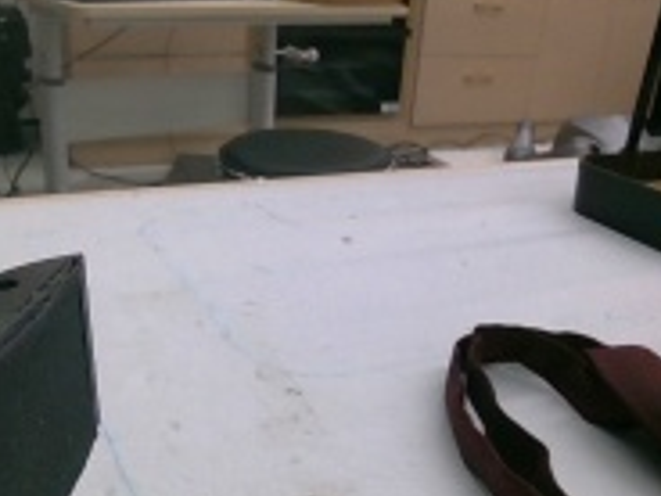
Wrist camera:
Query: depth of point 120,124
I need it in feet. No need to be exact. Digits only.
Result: 7
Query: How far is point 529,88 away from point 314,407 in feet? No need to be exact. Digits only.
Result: 10
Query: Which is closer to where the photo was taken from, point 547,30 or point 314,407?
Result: point 314,407
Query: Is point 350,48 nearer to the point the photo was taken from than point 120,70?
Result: no
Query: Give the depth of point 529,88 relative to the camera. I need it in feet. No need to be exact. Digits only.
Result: 11
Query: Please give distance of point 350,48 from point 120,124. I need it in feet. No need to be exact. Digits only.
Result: 4
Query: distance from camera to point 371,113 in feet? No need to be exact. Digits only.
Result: 10
